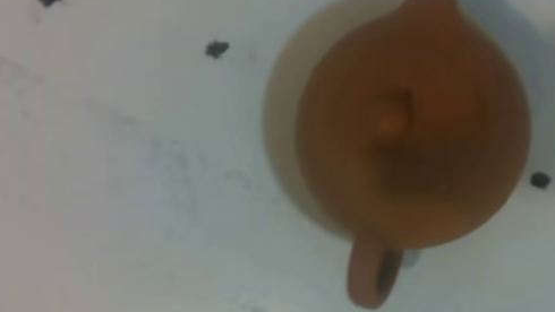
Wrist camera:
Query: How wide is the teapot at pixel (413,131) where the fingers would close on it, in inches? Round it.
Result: 3 in or so.
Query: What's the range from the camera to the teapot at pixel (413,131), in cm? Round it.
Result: I'd say 23 cm.
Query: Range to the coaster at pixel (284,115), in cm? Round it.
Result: 30 cm, roughly.
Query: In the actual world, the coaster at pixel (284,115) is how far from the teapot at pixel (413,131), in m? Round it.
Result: It's about 0.09 m.
